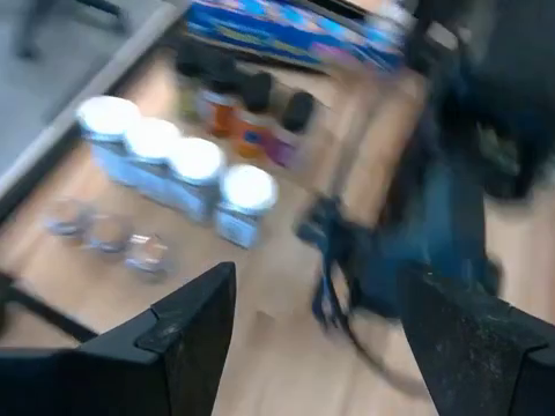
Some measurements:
- What's the range from the camera to the spot at (x=375, y=387)?
1) 1.494 m
2) 0.236 m
3) 0.437 m
4) 0.808 m
- 3) 0.437 m
- Okay, the spot at (x=8, y=44) versus the spot at (x=436, y=99): which one's closer to the camera?
1) the spot at (x=8, y=44)
2) the spot at (x=436, y=99)
- 2) the spot at (x=436, y=99)
- Am I right that the spot at (x=375, y=114) is closer to the camera than the spot at (x=495, y=68), or not?
1) Yes
2) No
- 2) No
- Checking: how far is the spot at (x=376, y=54) from my camera right now?
1) 0.611 m
2) 0.342 m
3) 0.192 m
- 1) 0.611 m
- What distance separates the spot at (x=375, y=114) from the spot at (x=375, y=387)?
1) 0.409 m
2) 0.608 m
- 1) 0.409 m
